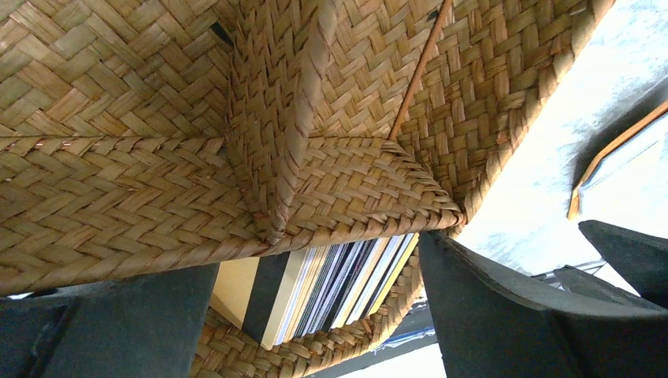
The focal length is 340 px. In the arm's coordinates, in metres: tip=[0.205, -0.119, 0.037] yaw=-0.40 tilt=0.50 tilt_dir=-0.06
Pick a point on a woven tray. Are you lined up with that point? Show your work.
Woven tray: at (232, 129)
Going straight down, the gripper lands at: (319, 230)
Error right in the picture ~ -0.024 m
Error up in the picture ~ 0.049 m
Picture right, in the arm's axes = (cos(yaw), sin(yaw)) = (cos(-0.40), sin(-0.40)) = (0.921, -0.389)
Picture up, in the arm's axes = (-sin(yaw), cos(yaw)) = (0.389, 0.921)
Move = error right * picture right + error up * picture up = -0.024 * (0.921, -0.389) + 0.049 * (0.389, 0.921) = (-0.003, 0.054) m
New position = tip + move = (0.205, -0.119) + (-0.003, 0.054) = (0.202, -0.065) m
Distance to move = sqrt((-0.003)**2 + 0.054**2) = 0.054 m
Lined up (within 0.02 m)? 0.054 >= 0.02, so no
